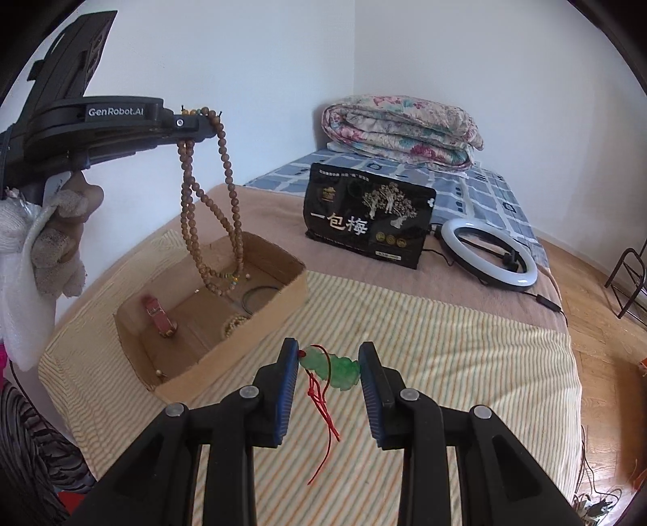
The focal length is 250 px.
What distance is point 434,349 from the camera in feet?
0.997

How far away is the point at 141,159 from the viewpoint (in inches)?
16.90

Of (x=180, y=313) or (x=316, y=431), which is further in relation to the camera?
(x=180, y=313)

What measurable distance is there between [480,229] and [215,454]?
2.201 ft

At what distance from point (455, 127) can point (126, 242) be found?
1201mm

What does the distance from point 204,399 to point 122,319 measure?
0.577ft

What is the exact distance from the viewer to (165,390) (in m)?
0.201

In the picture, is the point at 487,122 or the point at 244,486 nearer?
the point at 244,486

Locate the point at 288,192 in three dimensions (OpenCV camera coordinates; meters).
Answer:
(-0.111, -0.266, 0.708)

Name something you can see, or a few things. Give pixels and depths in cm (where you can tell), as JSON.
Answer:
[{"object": "pale bead bracelet", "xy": [233, 324]}, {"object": "striped cloth", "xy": [445, 364], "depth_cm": 28.6}, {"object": "green jade pendant", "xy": [334, 367], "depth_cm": 11.7}, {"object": "open cardboard box", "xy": [279, 320], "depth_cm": 32.8}, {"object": "black snack bag", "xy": [368, 219], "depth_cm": 42.9}, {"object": "necklace", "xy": [210, 211]}]

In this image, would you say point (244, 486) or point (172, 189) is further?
point (172, 189)

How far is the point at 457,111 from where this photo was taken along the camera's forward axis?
75.7cm

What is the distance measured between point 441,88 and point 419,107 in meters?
0.536

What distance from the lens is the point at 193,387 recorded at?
235 mm

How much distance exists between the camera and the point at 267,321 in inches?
11.93

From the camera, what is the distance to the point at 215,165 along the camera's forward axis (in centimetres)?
65.9

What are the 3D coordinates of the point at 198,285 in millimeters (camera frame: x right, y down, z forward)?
(-211, 8, 378)

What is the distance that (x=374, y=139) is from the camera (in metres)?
0.987
